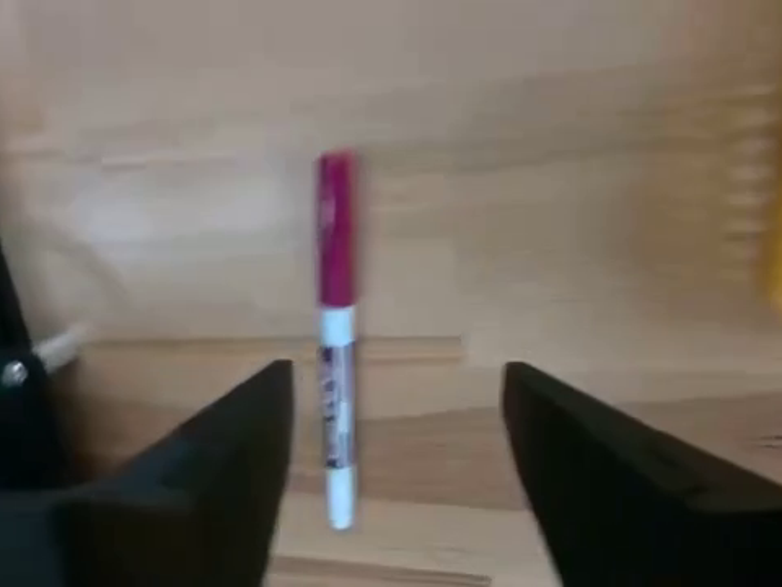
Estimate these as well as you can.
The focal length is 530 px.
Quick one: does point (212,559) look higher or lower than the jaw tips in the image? In the image, point (212,559) appears lower than the jaw tips.
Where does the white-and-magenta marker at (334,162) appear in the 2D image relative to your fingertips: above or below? The white-and-magenta marker at (334,162) appears above the fingertips in the 2D image.
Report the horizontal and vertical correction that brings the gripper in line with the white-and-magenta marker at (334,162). 0.7 in left and 1.6 in up should do it.
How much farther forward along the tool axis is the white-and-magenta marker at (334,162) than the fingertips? It's 2.6 in.
